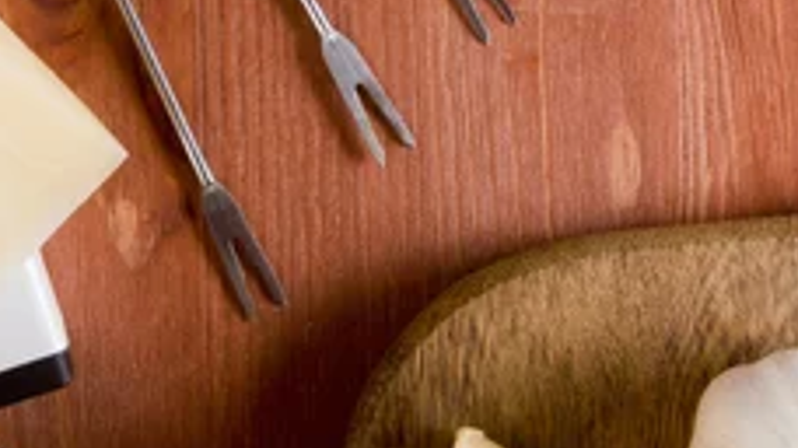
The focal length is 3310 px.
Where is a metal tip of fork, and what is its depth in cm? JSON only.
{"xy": [365, 96], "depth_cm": 65.8}
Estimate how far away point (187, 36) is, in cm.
66.3
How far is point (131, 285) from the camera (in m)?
0.66
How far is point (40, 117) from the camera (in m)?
0.59
